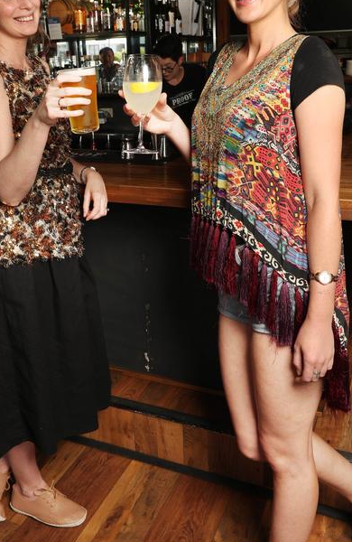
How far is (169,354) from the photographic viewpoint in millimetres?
2146

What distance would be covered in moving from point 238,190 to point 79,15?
4.47 m

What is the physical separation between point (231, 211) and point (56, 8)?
4462 millimetres

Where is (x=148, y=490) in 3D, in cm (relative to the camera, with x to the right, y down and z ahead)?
(-10, 74, 203)

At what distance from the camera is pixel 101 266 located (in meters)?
2.12

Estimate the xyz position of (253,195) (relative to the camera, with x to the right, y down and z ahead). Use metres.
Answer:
(0.16, -0.16, 1.19)

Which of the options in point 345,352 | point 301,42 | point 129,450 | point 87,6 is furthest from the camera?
point 87,6

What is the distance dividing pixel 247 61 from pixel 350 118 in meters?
2.15

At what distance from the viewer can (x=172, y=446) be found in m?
2.09

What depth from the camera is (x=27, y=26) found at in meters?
1.39

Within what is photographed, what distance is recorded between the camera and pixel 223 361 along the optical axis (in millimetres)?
1479

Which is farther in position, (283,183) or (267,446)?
(267,446)

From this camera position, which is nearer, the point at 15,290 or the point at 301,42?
the point at 301,42

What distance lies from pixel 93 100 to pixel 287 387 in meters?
0.82

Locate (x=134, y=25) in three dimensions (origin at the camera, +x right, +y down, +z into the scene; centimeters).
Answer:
(-38, -224, 491)

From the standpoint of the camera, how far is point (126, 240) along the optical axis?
6.68 ft

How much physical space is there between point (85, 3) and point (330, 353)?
4.78 m

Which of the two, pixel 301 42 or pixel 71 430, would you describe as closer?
pixel 301 42

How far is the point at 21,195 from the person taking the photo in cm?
138

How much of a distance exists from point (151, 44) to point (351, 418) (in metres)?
3.93

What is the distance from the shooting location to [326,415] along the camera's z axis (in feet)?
6.67

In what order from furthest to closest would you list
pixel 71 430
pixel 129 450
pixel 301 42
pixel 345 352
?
pixel 129 450, pixel 71 430, pixel 345 352, pixel 301 42

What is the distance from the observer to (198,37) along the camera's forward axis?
6012 millimetres
